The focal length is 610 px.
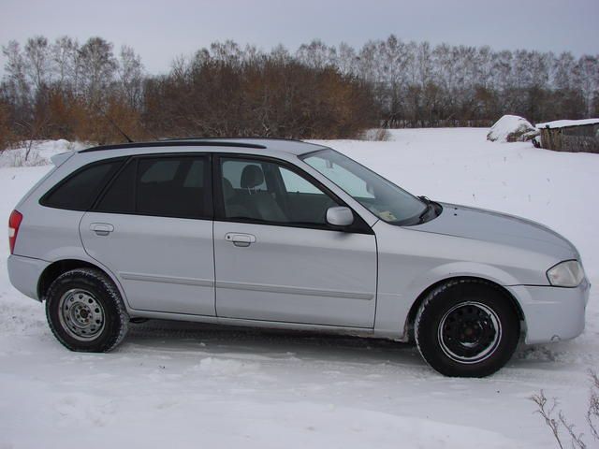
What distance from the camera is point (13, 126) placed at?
2102 cm

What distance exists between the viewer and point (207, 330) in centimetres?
555

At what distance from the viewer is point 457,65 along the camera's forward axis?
5959 cm

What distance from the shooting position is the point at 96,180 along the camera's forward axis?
16.4 ft

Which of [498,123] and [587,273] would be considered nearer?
[587,273]

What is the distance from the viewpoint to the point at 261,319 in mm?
4590

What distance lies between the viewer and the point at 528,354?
4.75 metres

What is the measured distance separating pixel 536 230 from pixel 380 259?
1447 millimetres

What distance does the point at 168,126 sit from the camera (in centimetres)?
3091

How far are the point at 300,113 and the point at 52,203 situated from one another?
26.2 meters

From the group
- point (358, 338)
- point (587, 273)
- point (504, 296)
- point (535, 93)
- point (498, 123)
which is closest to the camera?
point (504, 296)

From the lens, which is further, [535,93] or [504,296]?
[535,93]

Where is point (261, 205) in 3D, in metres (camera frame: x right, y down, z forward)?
(-0.29, -0.15, 4.61)

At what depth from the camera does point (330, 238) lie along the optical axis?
14.3 ft

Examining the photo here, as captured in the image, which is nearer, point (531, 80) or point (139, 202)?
point (139, 202)

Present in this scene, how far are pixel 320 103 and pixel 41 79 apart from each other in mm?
35374

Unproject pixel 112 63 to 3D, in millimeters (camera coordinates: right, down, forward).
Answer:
(-17048, -14741, 55688)

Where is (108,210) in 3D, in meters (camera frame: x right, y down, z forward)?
(-1.53, -0.11, 4.88)

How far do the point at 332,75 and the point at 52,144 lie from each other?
15642mm

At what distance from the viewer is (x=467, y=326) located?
14.0ft

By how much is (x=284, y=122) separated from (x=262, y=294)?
26.7 meters

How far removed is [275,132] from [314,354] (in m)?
25.9

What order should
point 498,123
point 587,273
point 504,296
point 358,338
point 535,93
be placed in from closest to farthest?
1. point 504,296
2. point 358,338
3. point 587,273
4. point 498,123
5. point 535,93
